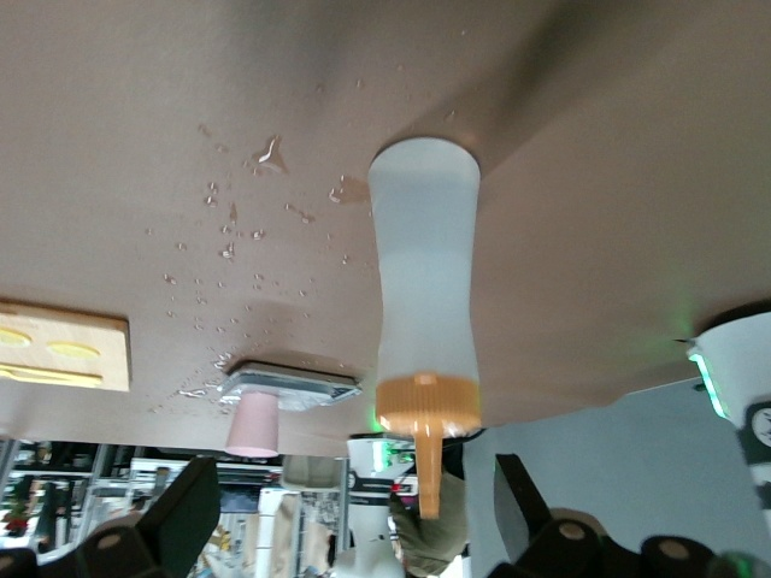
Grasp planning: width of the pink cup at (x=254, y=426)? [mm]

68 mm wide.

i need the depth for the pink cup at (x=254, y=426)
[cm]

The depth is 67.7 cm.

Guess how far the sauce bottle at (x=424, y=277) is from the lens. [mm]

It's about 242 mm away.

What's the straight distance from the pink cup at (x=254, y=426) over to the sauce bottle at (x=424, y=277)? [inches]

Estimated: 20.7 in.

